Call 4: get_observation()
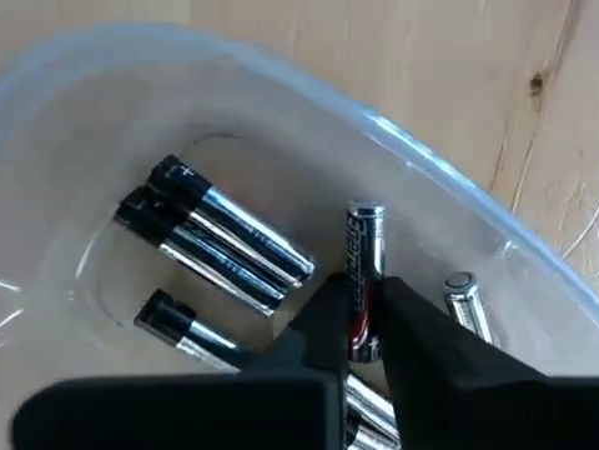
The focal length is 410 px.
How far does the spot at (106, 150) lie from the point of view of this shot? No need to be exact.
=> Somewhere near 10 centimetres.
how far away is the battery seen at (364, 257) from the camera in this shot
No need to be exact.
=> 10 centimetres from the camera.
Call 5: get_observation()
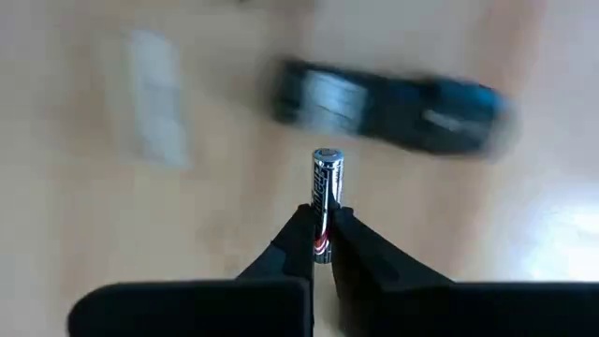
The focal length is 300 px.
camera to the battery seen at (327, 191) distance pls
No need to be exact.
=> 10 centimetres from the camera.
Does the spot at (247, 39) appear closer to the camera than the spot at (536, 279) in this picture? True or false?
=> True
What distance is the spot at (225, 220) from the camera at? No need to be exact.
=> It's roughly 15 centimetres from the lens.
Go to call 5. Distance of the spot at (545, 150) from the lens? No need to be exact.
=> About 16 centimetres from the camera.
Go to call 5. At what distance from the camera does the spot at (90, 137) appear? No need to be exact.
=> Estimated at 14 centimetres.
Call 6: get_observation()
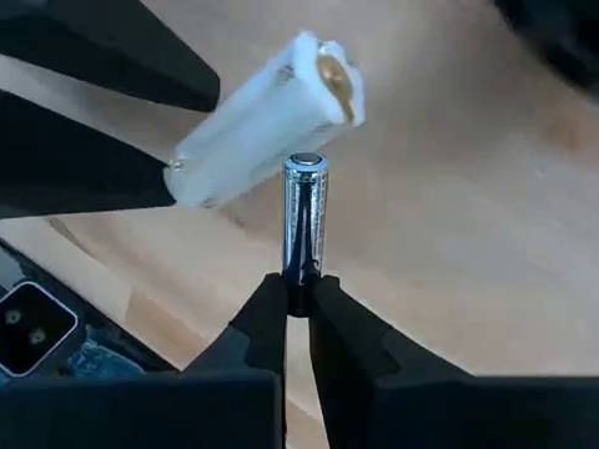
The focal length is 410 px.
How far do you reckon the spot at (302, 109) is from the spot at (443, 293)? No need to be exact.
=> Around 7 centimetres, point to point.
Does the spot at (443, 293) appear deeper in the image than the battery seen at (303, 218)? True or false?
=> True
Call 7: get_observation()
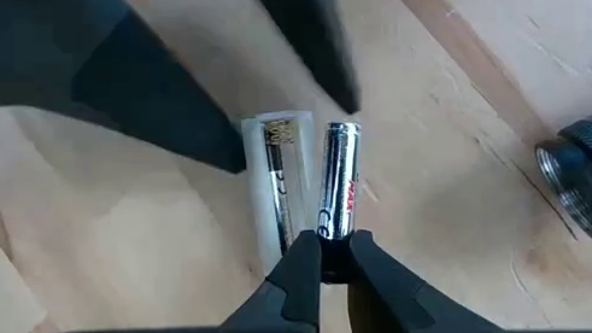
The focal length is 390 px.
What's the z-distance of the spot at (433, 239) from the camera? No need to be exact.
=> 12 centimetres, roughly.
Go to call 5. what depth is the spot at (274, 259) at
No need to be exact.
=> It's about 7 centimetres away.
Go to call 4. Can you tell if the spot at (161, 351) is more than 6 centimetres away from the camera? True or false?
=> True
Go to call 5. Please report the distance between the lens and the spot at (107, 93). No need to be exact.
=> Approximately 14 centimetres.
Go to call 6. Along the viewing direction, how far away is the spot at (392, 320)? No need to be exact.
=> 13 centimetres from the camera.
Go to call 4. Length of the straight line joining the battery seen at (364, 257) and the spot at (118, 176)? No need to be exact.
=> Around 6 centimetres, point to point.
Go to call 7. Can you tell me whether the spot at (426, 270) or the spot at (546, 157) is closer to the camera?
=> Looks like the spot at (546, 157).
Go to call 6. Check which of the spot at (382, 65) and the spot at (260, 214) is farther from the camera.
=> I think the spot at (260, 214).
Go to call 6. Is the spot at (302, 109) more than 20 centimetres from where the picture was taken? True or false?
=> False
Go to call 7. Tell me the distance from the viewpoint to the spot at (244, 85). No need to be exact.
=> Somewhere near 13 centimetres.
